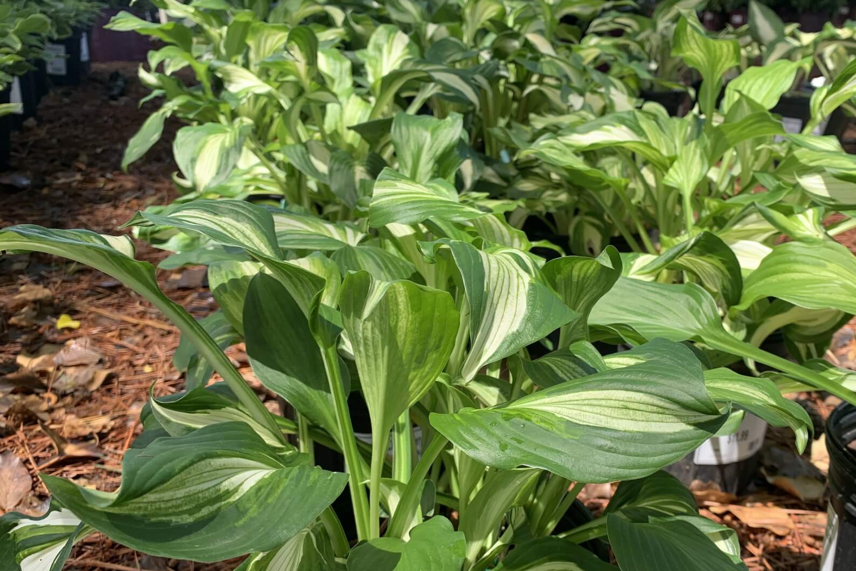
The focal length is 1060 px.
Comparing the black plastic nursery pot at (803, 113) and the leaf stem at (347, 442), the smaller distance from the camera belongs to the leaf stem.
